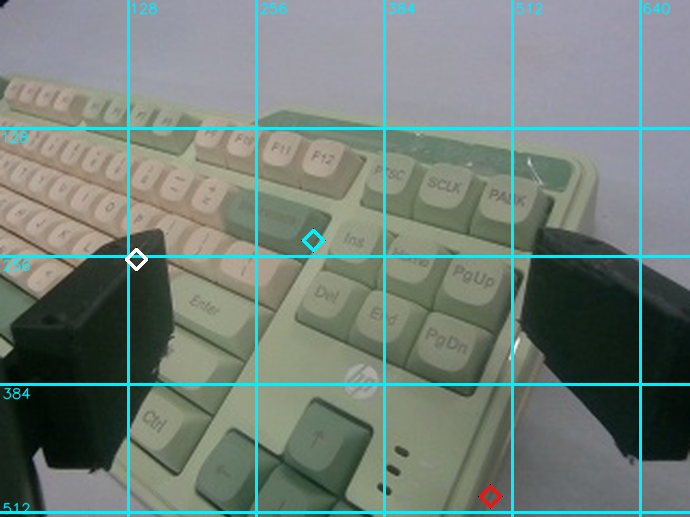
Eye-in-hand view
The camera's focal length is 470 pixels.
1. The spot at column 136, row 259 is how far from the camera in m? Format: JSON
{"answer_m": 0.082}
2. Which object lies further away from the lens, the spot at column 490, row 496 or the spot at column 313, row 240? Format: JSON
{"answer": "spot at column 313, row 240"}
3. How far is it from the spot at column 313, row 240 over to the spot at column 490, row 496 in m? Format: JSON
{"answer_m": 0.092}
